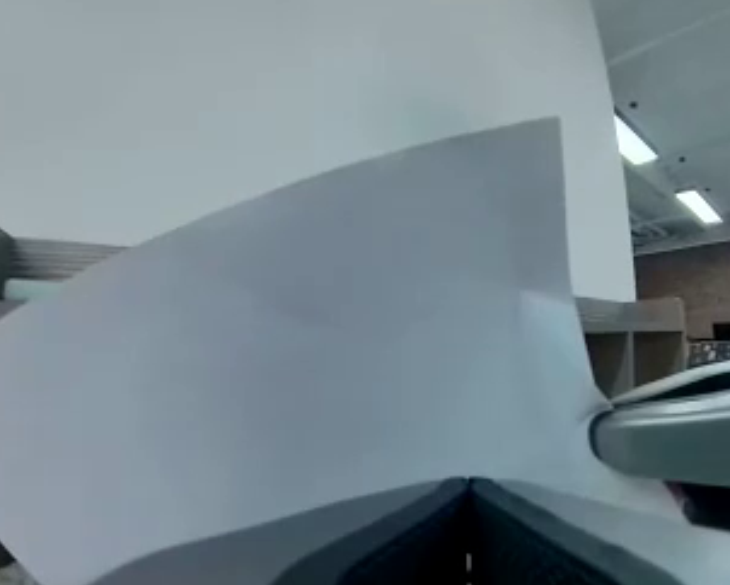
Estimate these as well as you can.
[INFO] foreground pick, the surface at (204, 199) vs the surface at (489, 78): the surface at (204, 199)
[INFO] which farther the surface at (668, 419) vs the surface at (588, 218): the surface at (588, 218)
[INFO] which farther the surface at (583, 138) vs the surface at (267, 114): the surface at (583, 138)
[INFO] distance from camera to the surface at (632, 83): 177 centimetres
